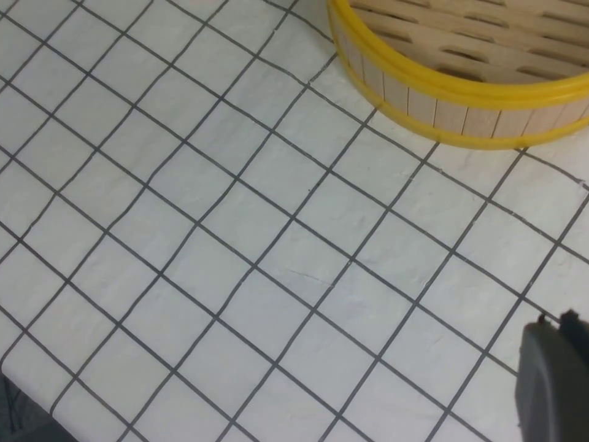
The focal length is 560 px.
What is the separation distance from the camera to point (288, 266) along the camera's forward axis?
13.99 inches

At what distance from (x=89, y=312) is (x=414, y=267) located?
0.691 ft

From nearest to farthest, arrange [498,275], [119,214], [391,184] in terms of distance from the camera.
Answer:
[498,275], [391,184], [119,214]

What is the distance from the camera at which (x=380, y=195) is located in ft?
1.175

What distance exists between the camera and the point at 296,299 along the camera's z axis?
348 mm

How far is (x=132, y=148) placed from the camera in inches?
15.84

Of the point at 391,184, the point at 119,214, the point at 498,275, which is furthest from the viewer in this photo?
the point at 119,214

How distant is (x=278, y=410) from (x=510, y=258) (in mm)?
167

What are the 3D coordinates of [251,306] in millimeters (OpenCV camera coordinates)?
(-27, 54, 352)

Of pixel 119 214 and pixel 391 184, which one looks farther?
pixel 119 214

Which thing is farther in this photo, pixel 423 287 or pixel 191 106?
pixel 191 106

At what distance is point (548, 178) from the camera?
34.1 cm

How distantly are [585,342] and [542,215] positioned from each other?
262 millimetres

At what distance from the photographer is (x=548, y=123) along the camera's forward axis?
32.4 cm

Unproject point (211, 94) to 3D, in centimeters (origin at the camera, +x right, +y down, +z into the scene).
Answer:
(-5.9, -9.0, 40.4)

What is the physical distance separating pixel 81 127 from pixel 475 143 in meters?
0.275

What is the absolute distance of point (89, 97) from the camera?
422 millimetres

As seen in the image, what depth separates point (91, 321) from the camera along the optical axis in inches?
14.53

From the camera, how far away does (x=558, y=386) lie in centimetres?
8.4

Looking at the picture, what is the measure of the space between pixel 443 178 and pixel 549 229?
72mm

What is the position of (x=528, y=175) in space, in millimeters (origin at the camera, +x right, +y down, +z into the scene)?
(148, -29, 344)

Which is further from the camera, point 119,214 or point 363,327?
point 119,214

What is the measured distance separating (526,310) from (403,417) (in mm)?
96
